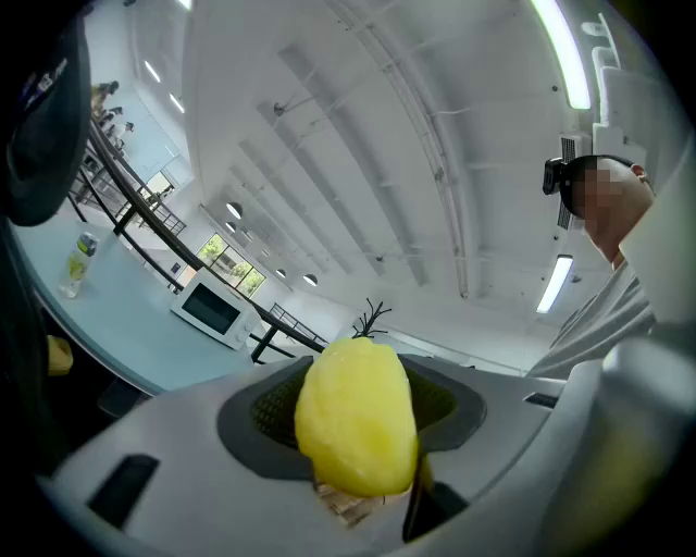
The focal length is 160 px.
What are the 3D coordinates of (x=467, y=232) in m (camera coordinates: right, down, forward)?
(1.729, -0.661, 2.071)

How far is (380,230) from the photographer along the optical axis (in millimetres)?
3661

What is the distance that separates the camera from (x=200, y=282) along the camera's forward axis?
655 mm

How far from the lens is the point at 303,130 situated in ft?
7.984

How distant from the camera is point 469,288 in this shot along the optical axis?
9.705 ft

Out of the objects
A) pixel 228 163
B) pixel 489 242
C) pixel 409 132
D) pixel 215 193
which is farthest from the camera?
pixel 215 193

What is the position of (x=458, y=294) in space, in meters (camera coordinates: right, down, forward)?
(2.676, 0.423, 3.597)

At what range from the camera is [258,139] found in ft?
9.975

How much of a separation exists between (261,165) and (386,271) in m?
4.681

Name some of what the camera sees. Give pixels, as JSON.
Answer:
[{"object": "cob", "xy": [357, 419]}]

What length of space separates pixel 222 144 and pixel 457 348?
24.439ft

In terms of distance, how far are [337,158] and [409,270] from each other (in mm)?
2934

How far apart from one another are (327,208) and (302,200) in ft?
2.964

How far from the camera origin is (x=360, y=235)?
429.6 cm

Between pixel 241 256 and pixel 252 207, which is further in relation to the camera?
pixel 241 256

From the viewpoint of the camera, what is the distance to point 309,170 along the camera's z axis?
315.6 centimetres

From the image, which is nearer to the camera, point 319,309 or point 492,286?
point 492,286

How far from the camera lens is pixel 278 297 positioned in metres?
7.546
